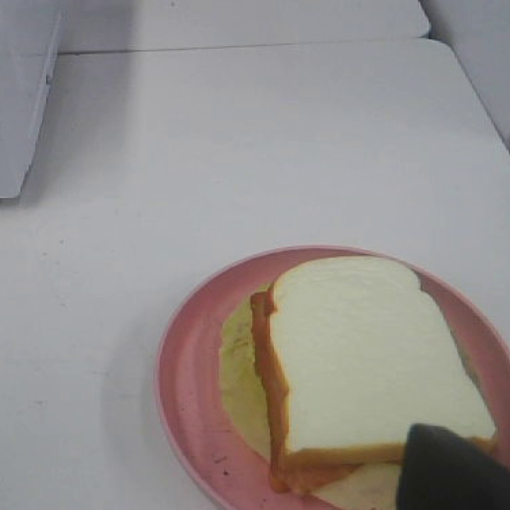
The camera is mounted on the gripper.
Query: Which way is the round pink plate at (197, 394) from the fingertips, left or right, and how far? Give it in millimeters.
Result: right: 10
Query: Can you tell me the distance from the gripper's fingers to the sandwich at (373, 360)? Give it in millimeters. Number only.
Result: 269
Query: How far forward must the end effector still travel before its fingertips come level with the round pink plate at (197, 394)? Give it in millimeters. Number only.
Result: 262
